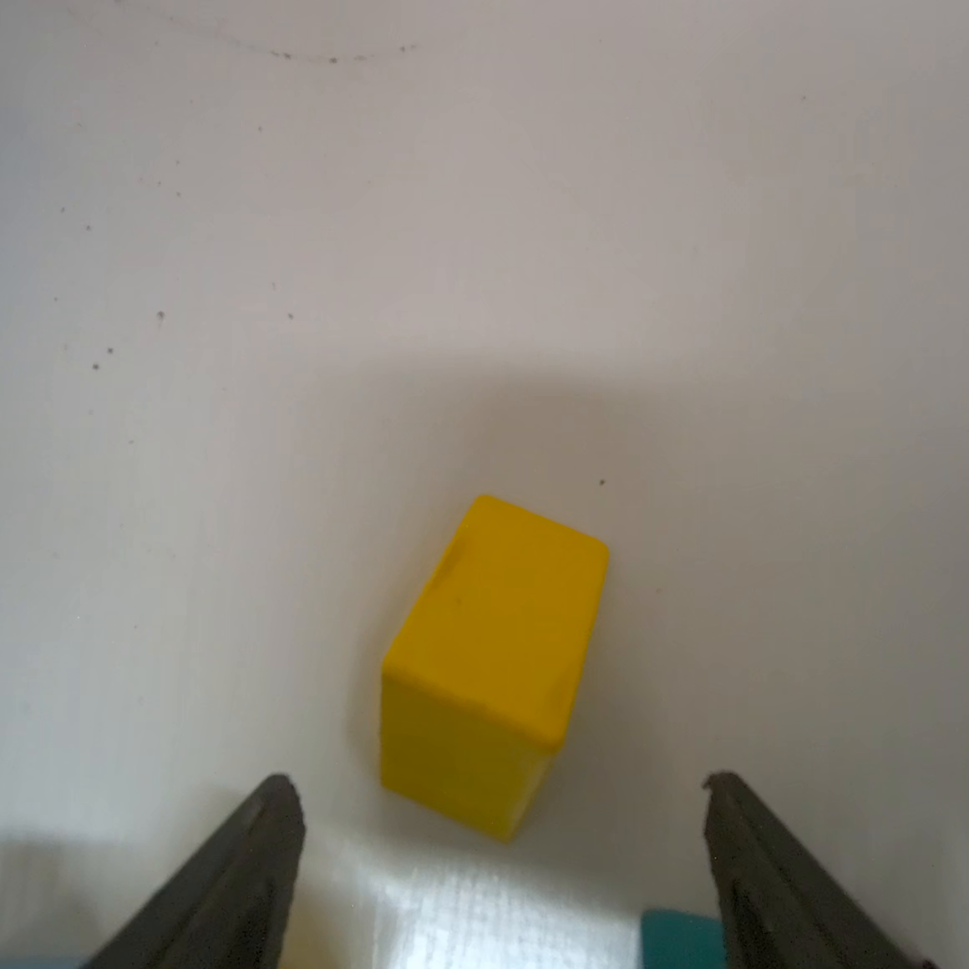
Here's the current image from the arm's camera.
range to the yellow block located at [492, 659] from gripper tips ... 1.1 in.
